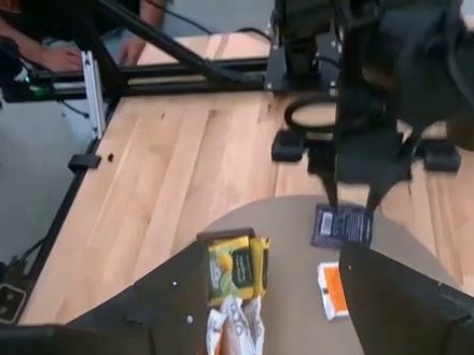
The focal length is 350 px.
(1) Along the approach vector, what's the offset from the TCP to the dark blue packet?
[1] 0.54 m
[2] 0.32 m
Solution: 2
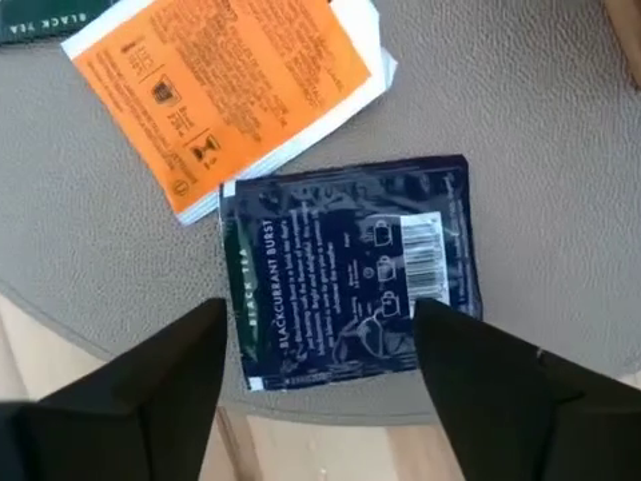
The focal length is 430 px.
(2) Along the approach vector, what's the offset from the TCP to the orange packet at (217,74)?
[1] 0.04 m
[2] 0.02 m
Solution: 1
